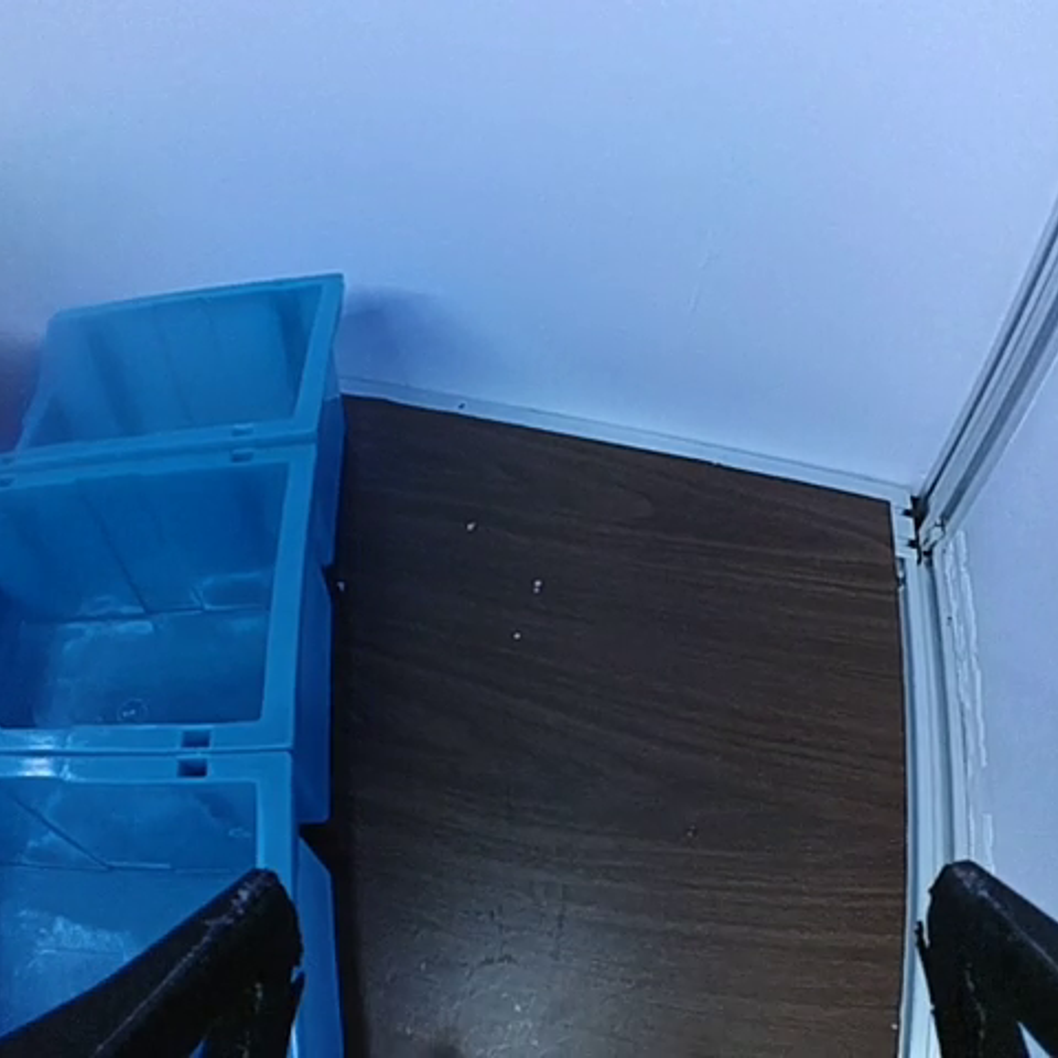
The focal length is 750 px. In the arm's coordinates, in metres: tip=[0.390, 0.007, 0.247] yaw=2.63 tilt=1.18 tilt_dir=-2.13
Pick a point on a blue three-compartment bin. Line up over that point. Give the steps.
Blue three-compartment bin: at (117, 748)
Spot straight below the gripper: (559, 1042)
Error right in the picture ≈ -0.164 m
Error up in the picture ≈ 0.071 m
Picture right, in the arm's axes = (cos(yaw), sin(yaw)) = (cos(2.63), sin(2.63)) = (-0.872, 0.490)
Picture up, in the arm's axes = (-sin(yaw), cos(yaw)) = (-0.490, -0.872)
Move = error right × picture right + error up × picture up = -0.164 × (-0.872, 0.490) + 0.071 × (-0.490, -0.872) = (0.108, -0.142) m
New position = tip + move = (0.390, 0.007) + (0.108, -0.142) = (0.498, -0.135) m
Length of the move = √(0.108² + (-0.142)²) = 0.178 m
Already lined up (within 0.02 m)? 0.178 ≥ 0.02, so no
